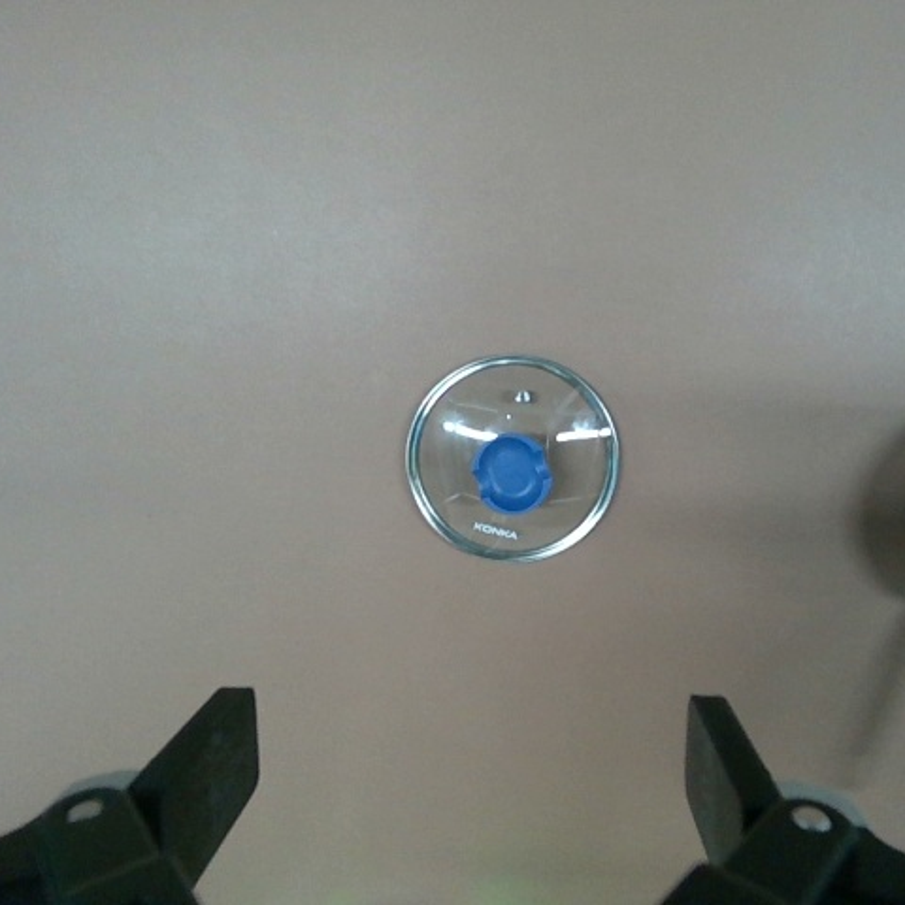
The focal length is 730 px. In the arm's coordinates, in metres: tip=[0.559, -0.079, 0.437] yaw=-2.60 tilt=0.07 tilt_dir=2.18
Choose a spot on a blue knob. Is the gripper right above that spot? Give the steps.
Blue knob: pixel (510, 470)
Going straight down, the gripper lands at: (502, 463)
Offset right in the image ≈ 0.005 m
Offset up in the image ≈ -0.005 m
Image right, in the arm's axes = (cos(yaw), sin(yaw)) = (cos(-2.60), sin(-2.60)) = (-0.857, -0.516)
Image up, in the arm's axes = (-sin(yaw), cos(yaw)) = (0.516, -0.857)
Move = offset right × image right + offset up × image up = 0.005 × (-0.857, -0.516) + (-0.005) × (0.516, -0.857) = (-0.007, 0.002) m
Goal = tip + move = (0.559, -0.079) + (-0.007, 0.002) = (0.552, -0.077) m
Length of the move = √((-0.007)² + 0.002²) = 0.007 m
Lined up (within 0.02 m)? 0.007 < 0.02, so yes
